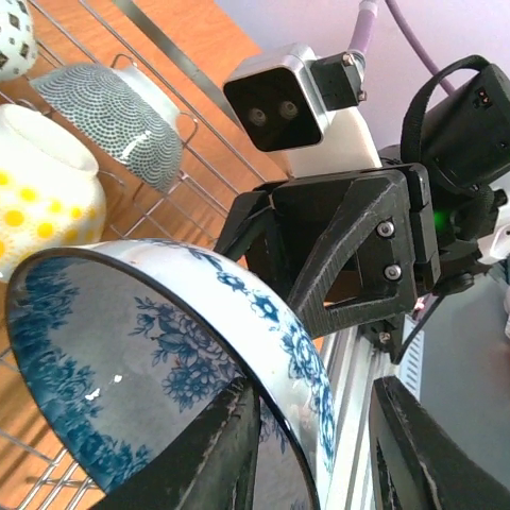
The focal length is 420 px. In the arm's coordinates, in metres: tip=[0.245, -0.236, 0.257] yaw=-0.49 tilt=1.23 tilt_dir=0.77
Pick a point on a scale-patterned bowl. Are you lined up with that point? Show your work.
Scale-patterned bowl: pixel (114, 105)
Where the gripper would land, going straight down: (306, 402)
Error right in the image ~ -0.065 m
Error up in the image ~ 0.211 m
Image right, in the arm's axes = (cos(yaw), sin(yaw)) = (cos(-0.49), sin(-0.49)) = (0.882, -0.471)
Image up, in the arm's axes = (-sin(yaw), cos(yaw)) = (0.471, 0.882)
Move = error right * image right + error up * image up = -0.065 * (0.882, -0.471) + 0.211 * (0.471, 0.882) = (0.042, 0.217) m
New position = tip + move = (0.245, -0.236) + (0.042, 0.217) = (0.287, -0.019) m
Length of the move = sqrt(0.042**2 + 0.217**2) = 0.221 m
Lined up (within 0.02 m)? 0.221 >= 0.02, so no
